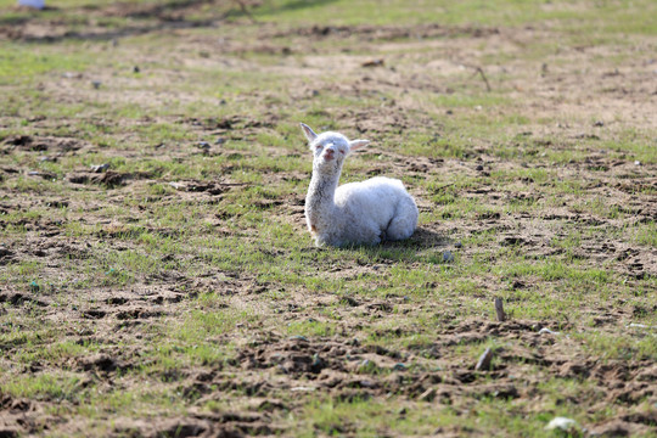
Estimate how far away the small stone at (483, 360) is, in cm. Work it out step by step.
Opposite edges: (488, 347), (481, 371)
Actual size: about 17.2 cm
Apparent size = sqrt((488 - 481)^2 + (371 - 347)^2) = 25 px
Focal length: about 1540 px
Distance from the camera = focal length * actual size / apparent size = 1540 * 17.2 / 25 = 1059.5 cm
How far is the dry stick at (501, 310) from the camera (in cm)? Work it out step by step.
Opposite edges: (497, 296), (502, 321)
Actual size: about 19.7 cm
Apparent size = sqrt((502 - 497)^2 + (321 - 296)^2) = 25 px
Distance from the camera = focal length * actual size / apparent size = 1540 * 19.7 / 25 = 1213.5 cm
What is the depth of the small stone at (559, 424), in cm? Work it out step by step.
Opposite edges: (547, 424), (577, 425)
Actual size: about 18.1 cm
Apparent size = sqrt((577 - 547)^2 + (425 - 424)^2) = 30 px
Distance from the camera = focal length * actual size / apparent size = 1540 * 18.1 / 30 = 929.1 cm
